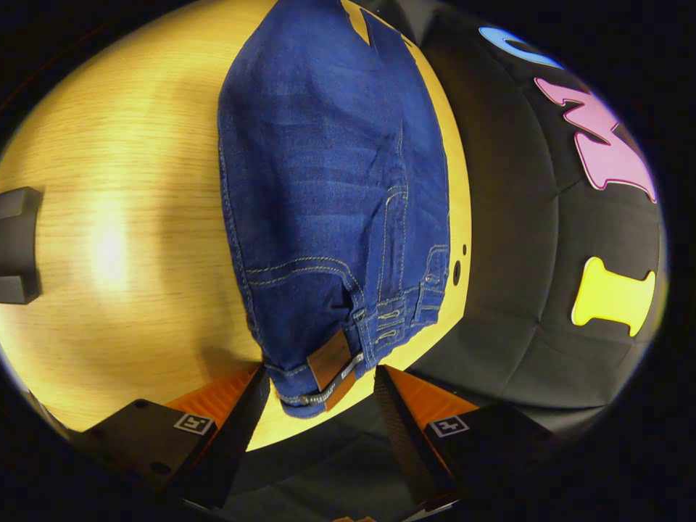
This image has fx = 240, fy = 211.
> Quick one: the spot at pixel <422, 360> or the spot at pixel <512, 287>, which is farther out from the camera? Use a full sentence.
Looking at the spot at pixel <512, 287> and the spot at pixel <422, 360>, the one further back is the spot at pixel <422, 360>.
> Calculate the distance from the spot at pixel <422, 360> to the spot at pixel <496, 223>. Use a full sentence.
Between the spot at pixel <422, 360> and the spot at pixel <496, 223>, the distance is 18.9 inches.
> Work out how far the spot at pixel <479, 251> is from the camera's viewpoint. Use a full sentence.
From the viewpoint of this photo, the spot at pixel <479, 251> is 21.1 inches away.
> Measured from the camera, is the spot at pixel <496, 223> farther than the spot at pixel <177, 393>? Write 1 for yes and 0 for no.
1
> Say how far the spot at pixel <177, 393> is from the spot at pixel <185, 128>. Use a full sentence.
The Euclidean distance from the spot at pixel <177, 393> to the spot at pixel <185, 128> measures 6.4 inches.
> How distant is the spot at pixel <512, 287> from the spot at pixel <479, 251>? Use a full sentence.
The distance separating the spot at pixel <479, 251> and the spot at pixel <512, 287> is roughly 5.4 inches.
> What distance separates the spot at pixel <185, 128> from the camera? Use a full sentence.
The spot at pixel <185, 128> lies at roughly 3.0 inches from the camera.
